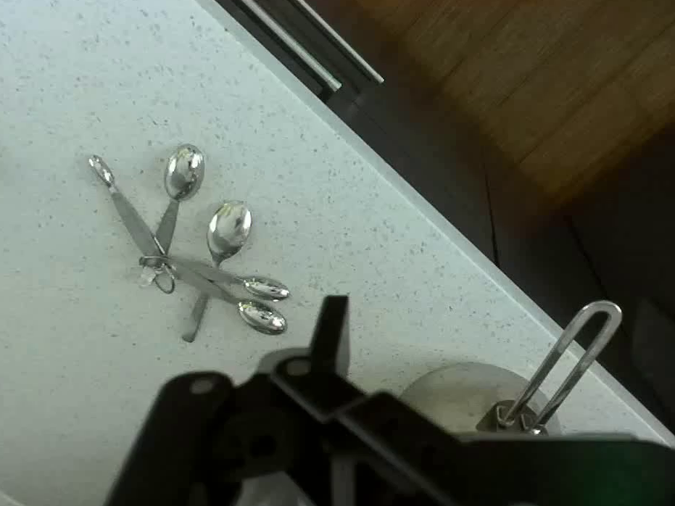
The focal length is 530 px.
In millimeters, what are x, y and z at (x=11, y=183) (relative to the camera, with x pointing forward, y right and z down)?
(439, -250, -54)

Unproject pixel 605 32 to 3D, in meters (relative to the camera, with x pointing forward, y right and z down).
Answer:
(1.183, 0.621, -0.513)

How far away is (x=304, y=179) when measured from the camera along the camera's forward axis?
39.2 cm

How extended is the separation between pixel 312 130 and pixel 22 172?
0.230 m

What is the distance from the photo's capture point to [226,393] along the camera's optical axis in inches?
4.30

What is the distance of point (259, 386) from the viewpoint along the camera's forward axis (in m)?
0.119

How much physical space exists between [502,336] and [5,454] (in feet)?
1.733

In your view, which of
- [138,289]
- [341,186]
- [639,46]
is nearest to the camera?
[341,186]

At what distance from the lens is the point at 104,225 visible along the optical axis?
440 mm

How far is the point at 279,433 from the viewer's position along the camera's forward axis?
114mm

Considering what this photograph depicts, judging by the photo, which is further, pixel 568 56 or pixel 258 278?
pixel 568 56

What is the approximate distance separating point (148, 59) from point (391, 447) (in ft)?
1.180

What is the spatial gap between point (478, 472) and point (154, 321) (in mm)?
436

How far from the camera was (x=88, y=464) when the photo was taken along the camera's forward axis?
1.888ft

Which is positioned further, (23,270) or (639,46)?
(639,46)

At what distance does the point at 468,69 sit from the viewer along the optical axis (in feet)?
4.218

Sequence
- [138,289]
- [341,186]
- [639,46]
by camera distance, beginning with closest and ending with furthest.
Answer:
[341,186] → [138,289] → [639,46]

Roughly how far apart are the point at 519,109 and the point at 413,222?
1050 millimetres

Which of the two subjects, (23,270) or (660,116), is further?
(660,116)

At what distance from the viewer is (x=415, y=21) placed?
1.268 metres

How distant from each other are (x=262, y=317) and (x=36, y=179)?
200 mm

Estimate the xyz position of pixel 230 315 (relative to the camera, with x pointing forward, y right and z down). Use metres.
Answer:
(0.457, -0.089, 0.053)

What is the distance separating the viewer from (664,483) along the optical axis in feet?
0.265
